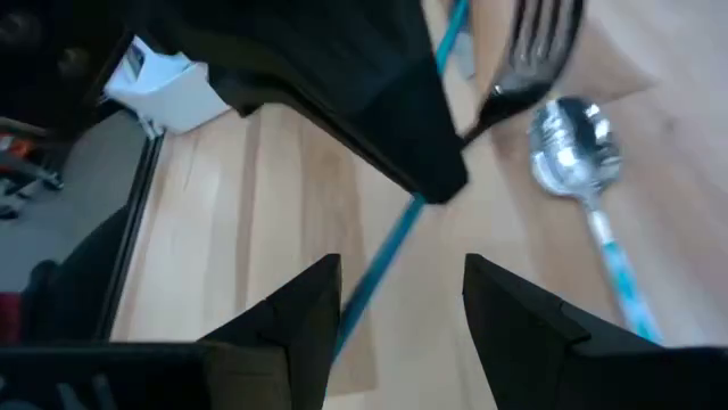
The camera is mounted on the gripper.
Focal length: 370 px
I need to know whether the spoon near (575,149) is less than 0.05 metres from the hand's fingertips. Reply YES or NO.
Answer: NO
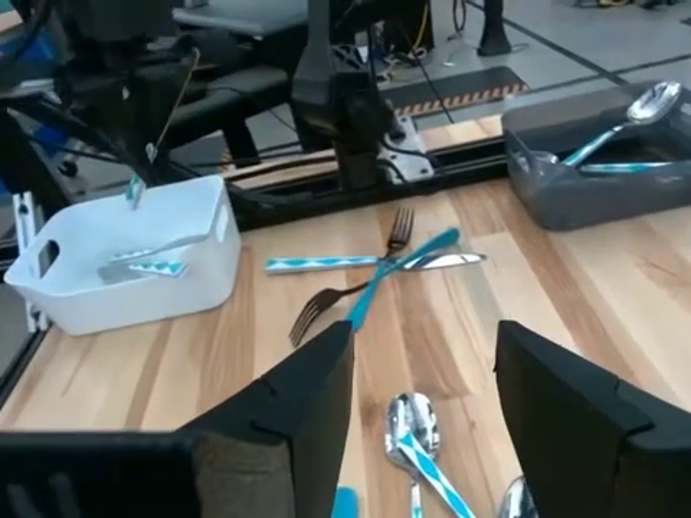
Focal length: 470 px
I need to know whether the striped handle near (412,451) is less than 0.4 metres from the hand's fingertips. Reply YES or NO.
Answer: YES
